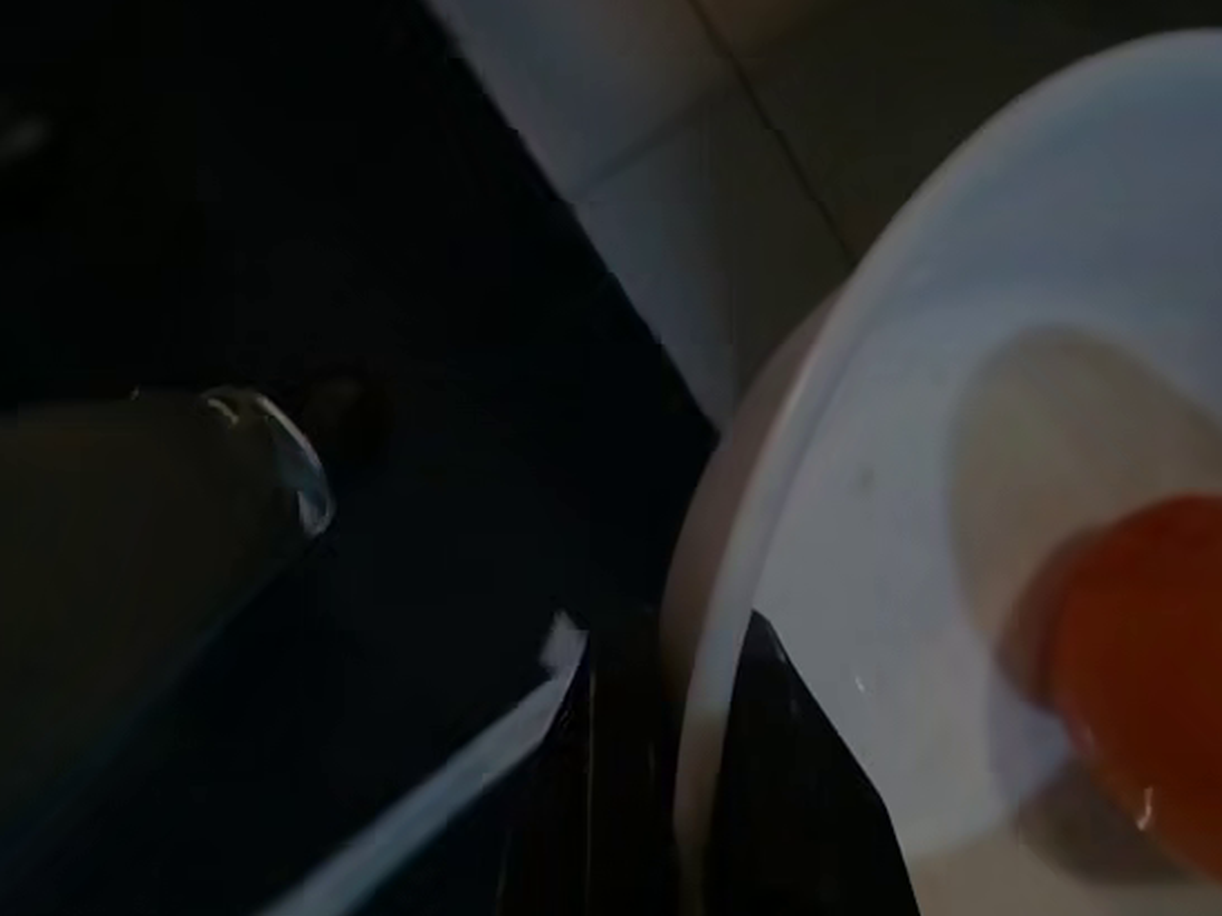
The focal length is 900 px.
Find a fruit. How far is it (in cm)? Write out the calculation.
Location: (1182, 675)
Opposite edges: (1176, 499), (1176, 854)
Size in pixels = 854 - 499 = 355 px
True size: about 4.8 cm
Depth = focal length * true size / size in pixels = 900 * 4.8 / 355 = 12.2 cm
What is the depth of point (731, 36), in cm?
70.7
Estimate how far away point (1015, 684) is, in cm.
14.4
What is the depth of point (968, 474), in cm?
13.7
